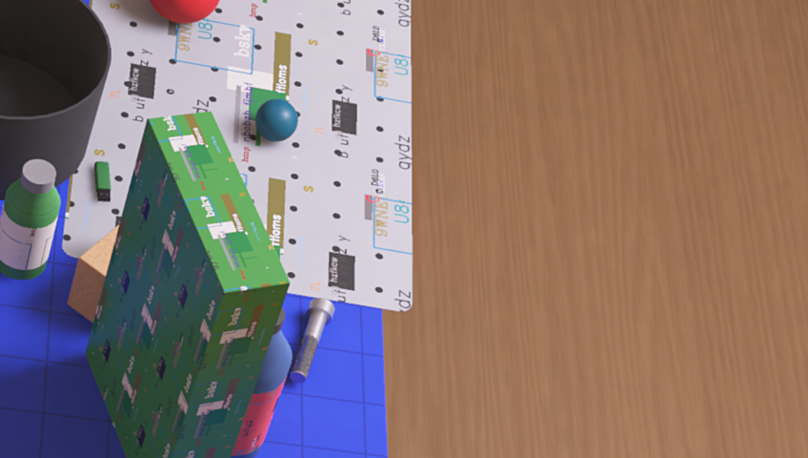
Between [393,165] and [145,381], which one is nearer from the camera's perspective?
[145,381]

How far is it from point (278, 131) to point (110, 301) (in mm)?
359

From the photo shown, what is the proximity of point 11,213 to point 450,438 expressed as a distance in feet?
4.236

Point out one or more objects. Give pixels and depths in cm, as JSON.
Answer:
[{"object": "box", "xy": [185, 297], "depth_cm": 217.8}, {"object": "plug", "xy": [102, 180], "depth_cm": 256.2}]

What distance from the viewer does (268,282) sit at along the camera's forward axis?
2.117 meters

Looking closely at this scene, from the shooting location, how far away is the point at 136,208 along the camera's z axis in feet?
7.395

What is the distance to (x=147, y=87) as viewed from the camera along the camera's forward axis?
267.1 centimetres

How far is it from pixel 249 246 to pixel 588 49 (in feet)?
6.925

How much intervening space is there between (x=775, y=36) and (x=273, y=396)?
216.5 cm

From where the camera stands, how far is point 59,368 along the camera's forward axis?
2.409 meters

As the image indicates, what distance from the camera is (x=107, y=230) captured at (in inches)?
99.71

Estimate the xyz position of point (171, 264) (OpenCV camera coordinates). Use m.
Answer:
(-0.191, 0.029, 2.198)

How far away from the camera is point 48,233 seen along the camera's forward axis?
243.1cm

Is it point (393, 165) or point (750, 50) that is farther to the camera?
point (750, 50)

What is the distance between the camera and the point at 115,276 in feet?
7.625

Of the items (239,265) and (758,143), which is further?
(758,143)

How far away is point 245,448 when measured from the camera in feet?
7.781

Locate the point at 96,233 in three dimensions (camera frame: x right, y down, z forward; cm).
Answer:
(-29.0, 0.4, 252.7)
